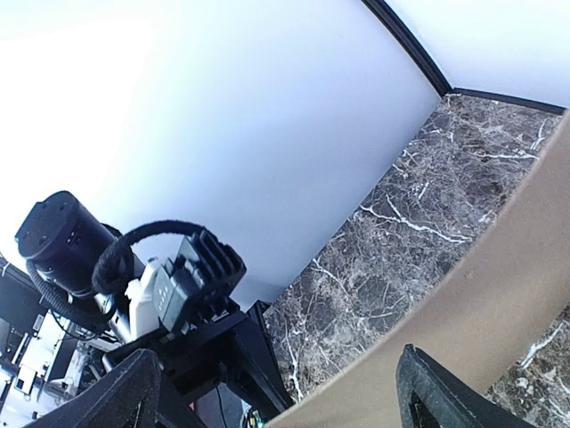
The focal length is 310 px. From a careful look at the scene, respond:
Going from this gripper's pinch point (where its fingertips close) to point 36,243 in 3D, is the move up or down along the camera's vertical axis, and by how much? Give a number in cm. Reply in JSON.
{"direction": "up", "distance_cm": 3.3}

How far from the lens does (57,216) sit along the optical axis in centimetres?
16.3

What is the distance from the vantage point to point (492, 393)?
0.842 feet

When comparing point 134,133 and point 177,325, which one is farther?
point 134,133

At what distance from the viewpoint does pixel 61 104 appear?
0.47 meters

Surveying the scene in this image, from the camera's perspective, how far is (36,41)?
0.41 meters

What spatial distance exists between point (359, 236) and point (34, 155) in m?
0.71

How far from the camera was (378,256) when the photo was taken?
54.1 cm

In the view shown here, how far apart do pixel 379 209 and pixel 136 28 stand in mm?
602

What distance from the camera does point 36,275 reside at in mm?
158

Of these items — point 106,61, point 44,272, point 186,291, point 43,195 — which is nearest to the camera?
point 186,291

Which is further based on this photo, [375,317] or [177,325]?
[375,317]

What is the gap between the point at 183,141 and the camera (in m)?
0.57

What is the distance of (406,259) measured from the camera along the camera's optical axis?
1.589 ft

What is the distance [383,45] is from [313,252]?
51.7 cm

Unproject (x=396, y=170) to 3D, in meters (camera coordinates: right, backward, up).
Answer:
(0.260, -0.624, 0.095)

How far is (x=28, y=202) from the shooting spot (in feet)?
1.72

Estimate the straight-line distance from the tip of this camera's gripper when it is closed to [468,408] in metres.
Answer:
0.06

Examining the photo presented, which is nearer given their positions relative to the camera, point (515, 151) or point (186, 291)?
point (186, 291)

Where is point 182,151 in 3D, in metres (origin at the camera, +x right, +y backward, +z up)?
(-0.187, -0.576, 0.126)

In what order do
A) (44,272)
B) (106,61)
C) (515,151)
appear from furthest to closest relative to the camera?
(106,61), (515,151), (44,272)

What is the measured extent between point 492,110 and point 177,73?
2.009 ft

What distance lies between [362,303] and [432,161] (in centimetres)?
30.8

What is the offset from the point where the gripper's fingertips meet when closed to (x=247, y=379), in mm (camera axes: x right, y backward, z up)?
(-21, -99, -63)

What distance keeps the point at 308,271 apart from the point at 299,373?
0.769 ft

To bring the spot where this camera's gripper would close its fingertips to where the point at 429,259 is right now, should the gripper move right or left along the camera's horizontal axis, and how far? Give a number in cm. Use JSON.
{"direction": "right", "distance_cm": 24.5}

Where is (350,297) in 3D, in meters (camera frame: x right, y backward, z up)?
(0.136, -0.540, -0.152)
